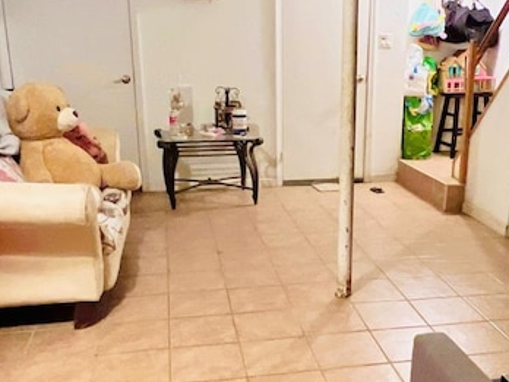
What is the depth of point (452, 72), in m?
5.820
